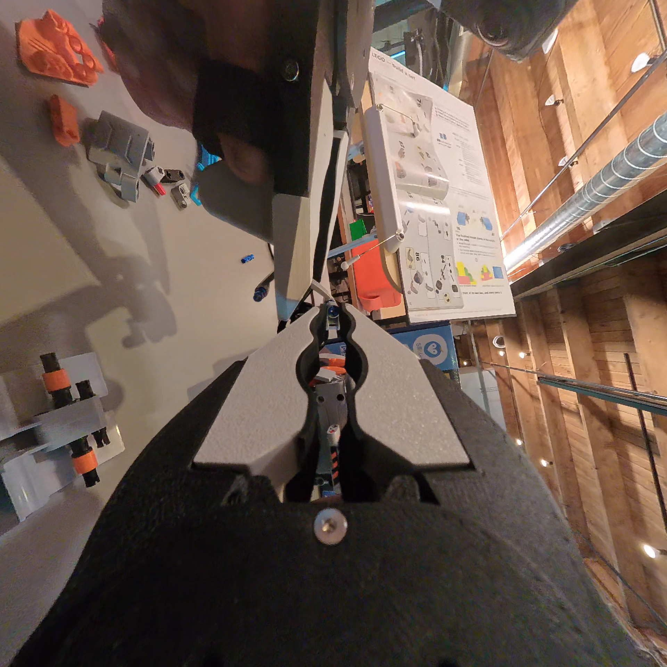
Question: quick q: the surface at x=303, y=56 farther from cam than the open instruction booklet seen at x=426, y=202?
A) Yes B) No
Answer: B)

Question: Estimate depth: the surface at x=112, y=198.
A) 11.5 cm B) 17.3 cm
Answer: B)

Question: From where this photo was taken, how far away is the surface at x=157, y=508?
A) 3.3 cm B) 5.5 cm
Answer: B)

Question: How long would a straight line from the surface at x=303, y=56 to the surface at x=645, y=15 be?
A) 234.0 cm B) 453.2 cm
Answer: B)

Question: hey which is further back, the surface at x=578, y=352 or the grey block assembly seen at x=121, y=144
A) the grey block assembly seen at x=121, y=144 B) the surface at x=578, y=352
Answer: B)

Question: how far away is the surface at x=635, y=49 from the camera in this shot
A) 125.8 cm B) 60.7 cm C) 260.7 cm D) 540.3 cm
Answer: C)

